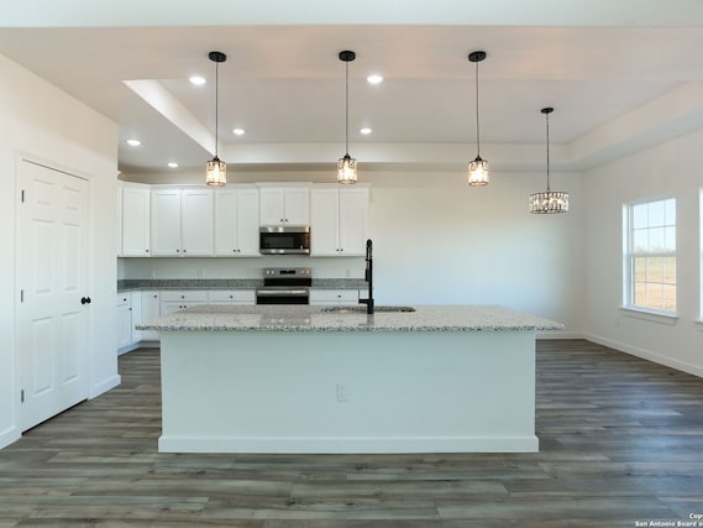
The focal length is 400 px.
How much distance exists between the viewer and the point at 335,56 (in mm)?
2659

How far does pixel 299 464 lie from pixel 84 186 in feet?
9.79

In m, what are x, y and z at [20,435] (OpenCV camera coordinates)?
(-2.34, 1.21, 2.81)

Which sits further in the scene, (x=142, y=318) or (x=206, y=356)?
(x=142, y=318)

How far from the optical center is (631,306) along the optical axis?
5.45 m

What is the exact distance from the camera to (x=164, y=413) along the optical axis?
2.62 m

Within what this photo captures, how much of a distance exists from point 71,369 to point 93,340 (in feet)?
1.03

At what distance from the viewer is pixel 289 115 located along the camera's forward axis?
445 centimetres

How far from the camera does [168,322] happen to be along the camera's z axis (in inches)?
98.1

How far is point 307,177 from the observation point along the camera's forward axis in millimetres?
6069

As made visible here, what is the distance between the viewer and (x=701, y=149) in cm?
429

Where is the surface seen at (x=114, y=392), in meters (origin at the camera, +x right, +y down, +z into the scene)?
(-2.24, 1.21, 3.76)

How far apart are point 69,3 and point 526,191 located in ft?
18.9

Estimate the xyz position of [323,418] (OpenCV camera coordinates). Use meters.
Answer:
(-0.19, 1.00, 2.62)

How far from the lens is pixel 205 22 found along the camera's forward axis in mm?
2349

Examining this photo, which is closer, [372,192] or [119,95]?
[119,95]

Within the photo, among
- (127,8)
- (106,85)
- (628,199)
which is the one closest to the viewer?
(127,8)

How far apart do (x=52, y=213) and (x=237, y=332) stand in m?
1.93

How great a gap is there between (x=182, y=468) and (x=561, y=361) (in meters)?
4.36

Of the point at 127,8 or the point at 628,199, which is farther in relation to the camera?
the point at 628,199

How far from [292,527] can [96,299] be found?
9.48ft

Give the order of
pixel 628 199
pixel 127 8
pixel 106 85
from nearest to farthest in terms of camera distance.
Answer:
pixel 127 8, pixel 106 85, pixel 628 199

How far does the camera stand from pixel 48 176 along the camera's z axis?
10.2 ft
